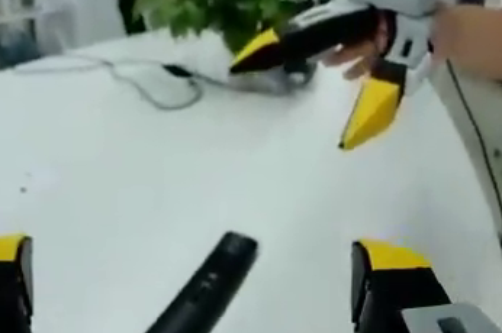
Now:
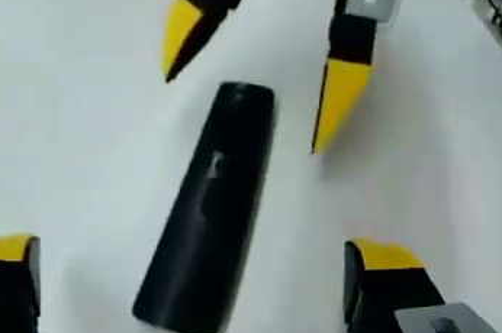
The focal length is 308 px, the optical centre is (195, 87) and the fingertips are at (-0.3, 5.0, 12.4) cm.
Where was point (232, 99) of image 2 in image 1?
[231, 244]
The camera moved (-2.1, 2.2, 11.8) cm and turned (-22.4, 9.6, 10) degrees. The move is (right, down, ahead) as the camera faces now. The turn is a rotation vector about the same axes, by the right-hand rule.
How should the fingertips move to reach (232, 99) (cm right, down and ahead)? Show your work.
In image 1: (231, 244)
Lens distortion: too large to triangulate
Depth ≈ 19.3 cm
Right of the camera = (x - centre x) * depth / focal length = (232 - 195) * 19.3 / 308 = 2.3 cm
Down from the camera = (y - centre y) * depth / focal length = (99 - 87) * 19.3 / 308 = 0.8 cm
From the fingertips = (right, down, depth) - fingertips = (2.3, 0.8, 19.3) - (-0.3, 5.0, 12.4) = (2.6, -4.2, 6.9) cm
Between the fingers? no
